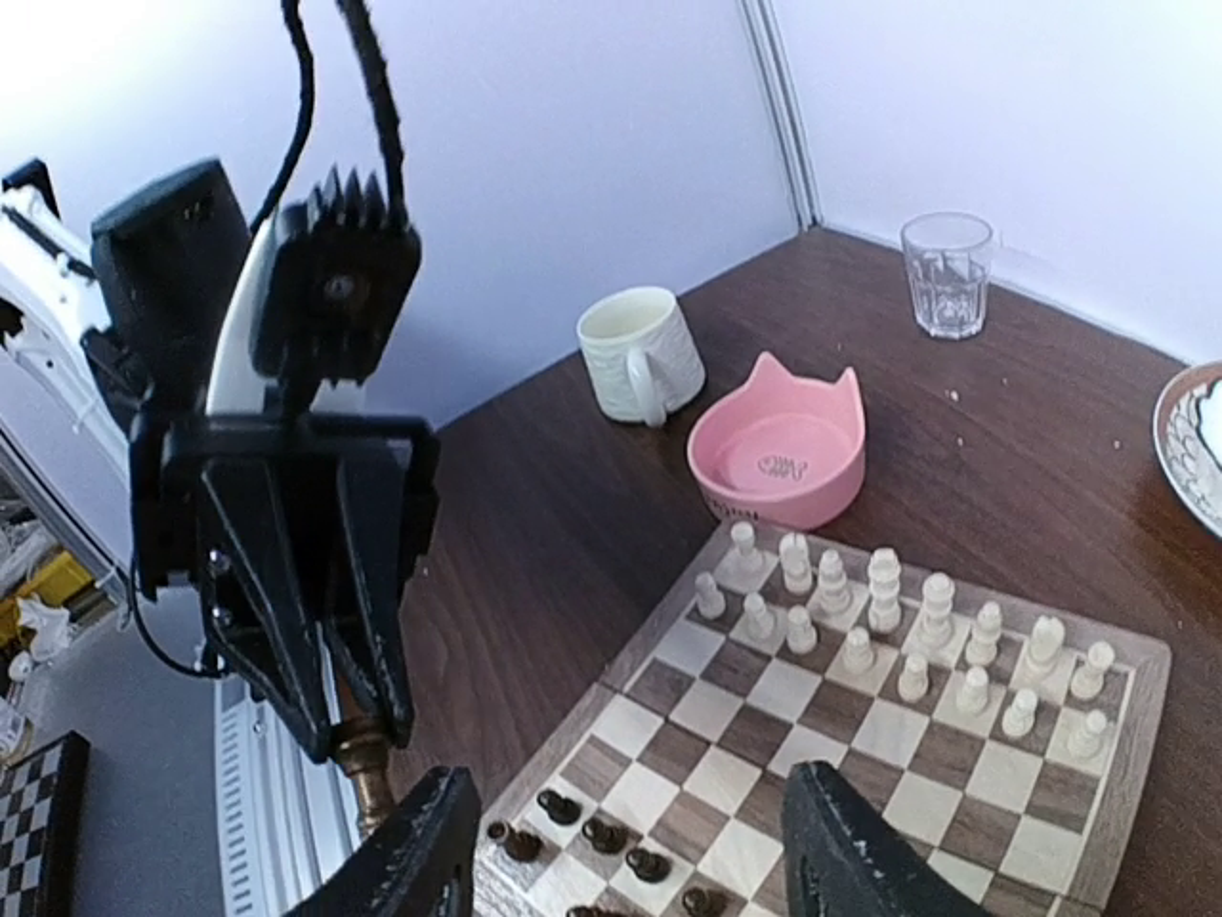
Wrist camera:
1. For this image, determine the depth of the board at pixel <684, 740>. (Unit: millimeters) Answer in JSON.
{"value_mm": 308}
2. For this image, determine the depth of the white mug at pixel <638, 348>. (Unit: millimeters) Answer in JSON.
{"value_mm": 520}
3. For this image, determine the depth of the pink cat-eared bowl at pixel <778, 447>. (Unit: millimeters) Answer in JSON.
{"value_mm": 475}
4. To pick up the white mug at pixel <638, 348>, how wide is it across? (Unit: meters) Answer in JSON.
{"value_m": 0.094}
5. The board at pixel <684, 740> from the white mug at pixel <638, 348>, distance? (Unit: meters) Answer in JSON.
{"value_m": 0.313}
